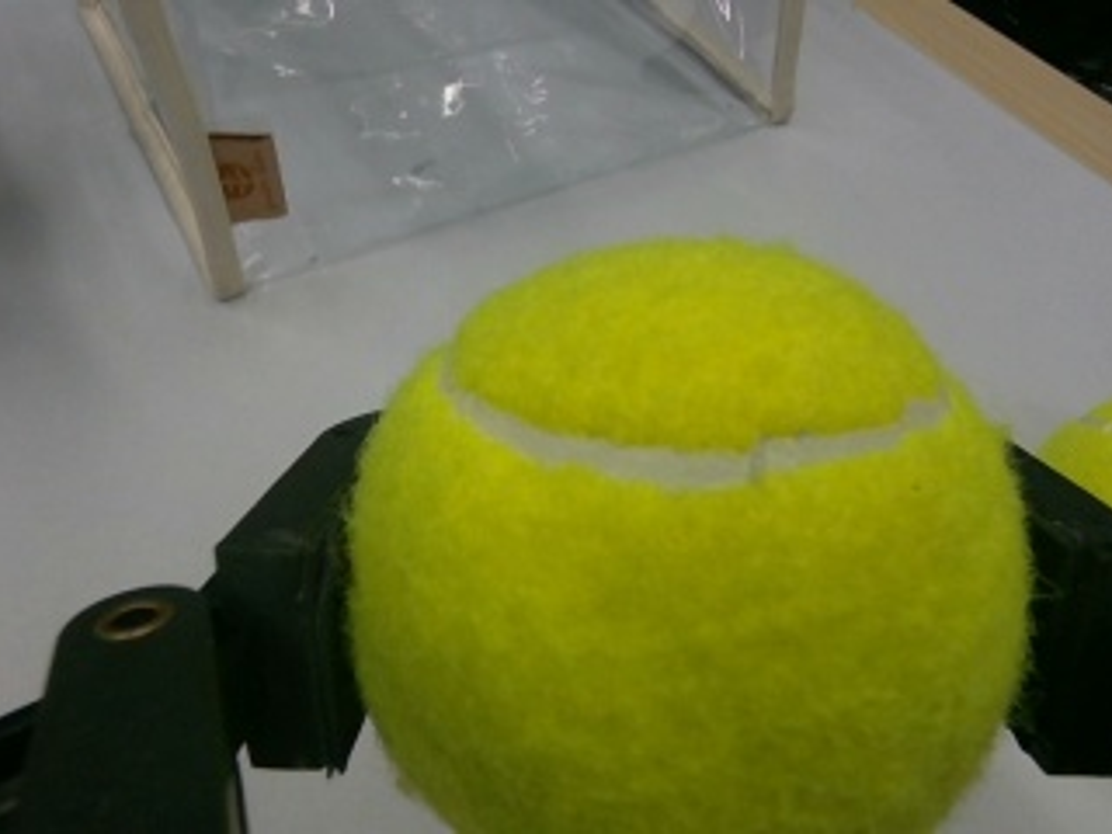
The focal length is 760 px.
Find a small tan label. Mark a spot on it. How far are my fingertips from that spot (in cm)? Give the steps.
Where the fingertips would meet: at (649, 460), depth ≈ 11.2 cm
Small tan label: at (244, 175), depth ≈ 22.6 cm
Ahead = object depth − fingertip depth = 22.6 − 11.2 = 11.4 cm
Right of the fingertips ≈ -11.2 cm
Down from the fingertips ≈ -7.9 cm
Distance = √(ahead² + right² + down²) = √(11.4² + (-11.2)² + (-7.9)²) = 17.8 cm
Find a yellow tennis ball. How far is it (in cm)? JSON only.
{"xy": [689, 557], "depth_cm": 5.3}
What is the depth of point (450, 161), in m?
0.306
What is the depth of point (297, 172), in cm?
29.6
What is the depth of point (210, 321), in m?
0.250
